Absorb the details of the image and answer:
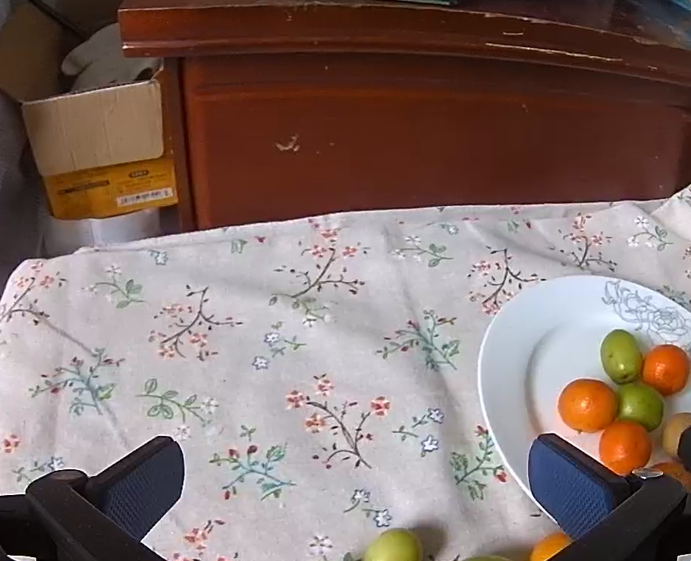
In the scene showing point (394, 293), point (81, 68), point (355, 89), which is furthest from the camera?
point (81, 68)

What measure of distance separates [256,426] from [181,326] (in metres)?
0.084

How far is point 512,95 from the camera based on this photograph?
1.142ft

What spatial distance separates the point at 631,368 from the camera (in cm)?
29.9

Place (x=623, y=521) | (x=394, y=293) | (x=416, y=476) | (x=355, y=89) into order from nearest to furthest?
(x=623, y=521) < (x=416, y=476) < (x=355, y=89) < (x=394, y=293)

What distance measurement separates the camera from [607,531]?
0.073 meters

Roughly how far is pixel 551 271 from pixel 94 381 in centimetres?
30.1

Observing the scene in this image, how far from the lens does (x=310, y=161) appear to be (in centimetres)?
36.0

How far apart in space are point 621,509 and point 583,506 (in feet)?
0.070

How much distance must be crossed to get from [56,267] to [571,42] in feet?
1.176

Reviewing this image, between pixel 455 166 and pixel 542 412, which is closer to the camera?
pixel 542 412

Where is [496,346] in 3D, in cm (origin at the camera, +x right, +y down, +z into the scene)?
(8.6, 3.8, 31.6)

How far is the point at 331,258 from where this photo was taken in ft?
1.219

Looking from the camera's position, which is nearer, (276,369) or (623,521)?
(623,521)

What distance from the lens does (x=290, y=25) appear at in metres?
0.279

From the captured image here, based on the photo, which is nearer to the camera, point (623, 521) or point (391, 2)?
point (623, 521)

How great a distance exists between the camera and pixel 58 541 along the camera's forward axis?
0.074 metres

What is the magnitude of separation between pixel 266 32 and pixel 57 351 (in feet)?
0.710

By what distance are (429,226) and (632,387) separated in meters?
0.179

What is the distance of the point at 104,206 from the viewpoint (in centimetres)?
50.3

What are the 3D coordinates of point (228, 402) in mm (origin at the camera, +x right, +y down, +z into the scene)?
(-63, 65, 294)

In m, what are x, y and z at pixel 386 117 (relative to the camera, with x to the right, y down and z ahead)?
(0.025, -0.103, 0.348)

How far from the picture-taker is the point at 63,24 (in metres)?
0.599
